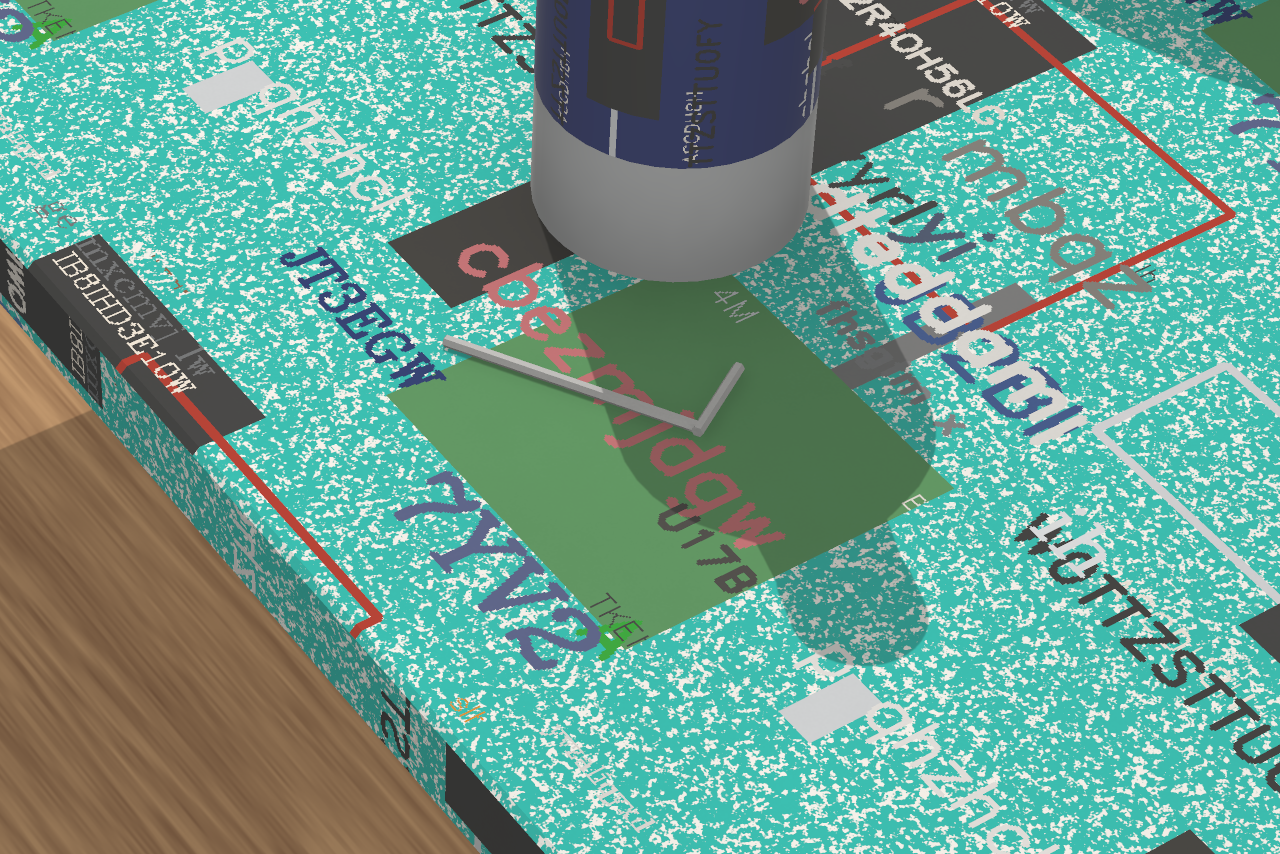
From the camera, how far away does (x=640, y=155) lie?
1.18 m

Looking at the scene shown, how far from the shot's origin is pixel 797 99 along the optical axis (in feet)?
3.87

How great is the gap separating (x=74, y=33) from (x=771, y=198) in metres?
0.21

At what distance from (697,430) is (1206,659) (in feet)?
0.47

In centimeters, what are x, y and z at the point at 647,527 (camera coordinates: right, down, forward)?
(0.2, 2.5, 113.9)

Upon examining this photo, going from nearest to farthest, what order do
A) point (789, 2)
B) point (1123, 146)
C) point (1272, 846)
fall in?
point (1272, 846) < point (789, 2) < point (1123, 146)

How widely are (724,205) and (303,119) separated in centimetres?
13.1

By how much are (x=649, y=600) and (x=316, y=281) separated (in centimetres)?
14.3

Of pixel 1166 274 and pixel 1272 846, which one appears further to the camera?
pixel 1166 274

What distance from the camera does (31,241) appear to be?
1205 millimetres

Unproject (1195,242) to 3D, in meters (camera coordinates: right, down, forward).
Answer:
(0.150, -0.050, 1.225)

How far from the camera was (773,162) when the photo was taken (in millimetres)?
1188

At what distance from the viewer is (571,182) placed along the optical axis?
47.07 inches

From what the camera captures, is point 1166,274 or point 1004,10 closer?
point 1166,274

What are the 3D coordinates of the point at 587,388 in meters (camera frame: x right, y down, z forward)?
(-0.014, -0.010, 1.170)

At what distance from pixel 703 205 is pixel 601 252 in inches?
1.34

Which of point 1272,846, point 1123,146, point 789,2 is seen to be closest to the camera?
point 1272,846

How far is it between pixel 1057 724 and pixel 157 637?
979mm

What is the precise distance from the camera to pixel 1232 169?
1.25 m

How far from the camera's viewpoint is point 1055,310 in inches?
47.37

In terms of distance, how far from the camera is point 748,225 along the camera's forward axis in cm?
119.8

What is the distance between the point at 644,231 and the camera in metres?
1.19
